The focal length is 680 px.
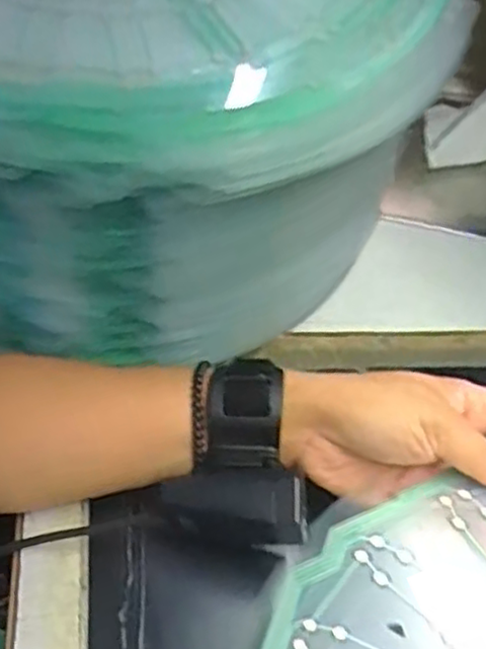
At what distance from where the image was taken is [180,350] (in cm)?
42.0

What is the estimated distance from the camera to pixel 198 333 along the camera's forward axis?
414 mm

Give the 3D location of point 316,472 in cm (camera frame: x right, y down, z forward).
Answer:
(3.6, 7.4, 34.4)

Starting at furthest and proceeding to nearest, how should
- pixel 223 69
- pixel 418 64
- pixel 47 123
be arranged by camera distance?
pixel 418 64 > pixel 223 69 > pixel 47 123

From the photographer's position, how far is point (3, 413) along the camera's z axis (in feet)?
1.05

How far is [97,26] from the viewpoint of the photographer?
1.158ft

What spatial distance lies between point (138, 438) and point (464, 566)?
163 millimetres

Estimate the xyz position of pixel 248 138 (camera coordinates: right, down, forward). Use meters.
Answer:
(-0.001, -0.079, 0.334)

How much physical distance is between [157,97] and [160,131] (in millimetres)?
16

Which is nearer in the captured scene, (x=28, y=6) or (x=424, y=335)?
(x=28, y=6)

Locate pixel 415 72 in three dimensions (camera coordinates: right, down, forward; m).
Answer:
(0.077, -0.114, 0.380)

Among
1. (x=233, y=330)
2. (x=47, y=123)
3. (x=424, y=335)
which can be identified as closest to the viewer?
(x=47, y=123)

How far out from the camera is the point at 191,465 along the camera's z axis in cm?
34.9

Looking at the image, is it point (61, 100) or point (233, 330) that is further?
point (233, 330)

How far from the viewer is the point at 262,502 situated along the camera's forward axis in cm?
31.4

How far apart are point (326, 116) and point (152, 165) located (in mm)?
84

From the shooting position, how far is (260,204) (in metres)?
0.35

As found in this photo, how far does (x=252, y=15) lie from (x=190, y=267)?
11.8cm

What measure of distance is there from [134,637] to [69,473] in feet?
0.29

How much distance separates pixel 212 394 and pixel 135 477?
6.0 centimetres

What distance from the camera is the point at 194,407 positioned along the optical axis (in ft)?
1.13

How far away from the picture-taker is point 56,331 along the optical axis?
0.39 meters

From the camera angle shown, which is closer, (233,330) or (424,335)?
(233,330)
